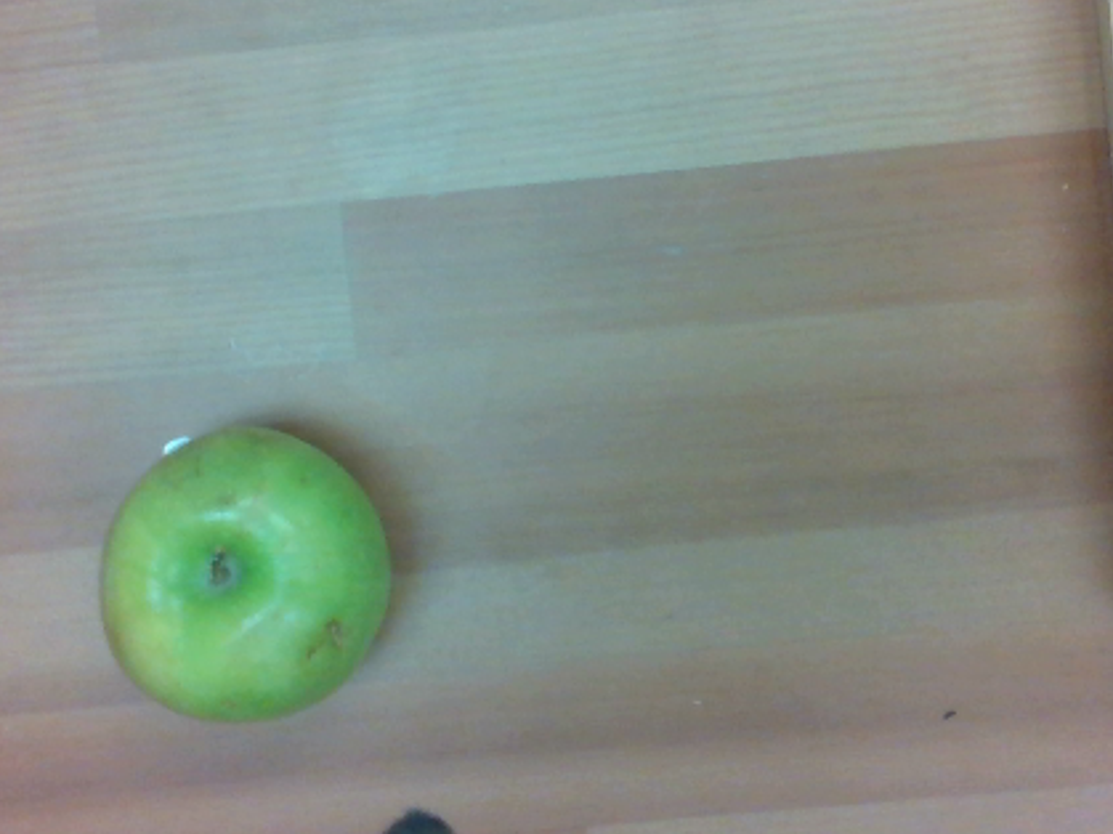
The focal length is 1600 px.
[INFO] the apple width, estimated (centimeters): 7
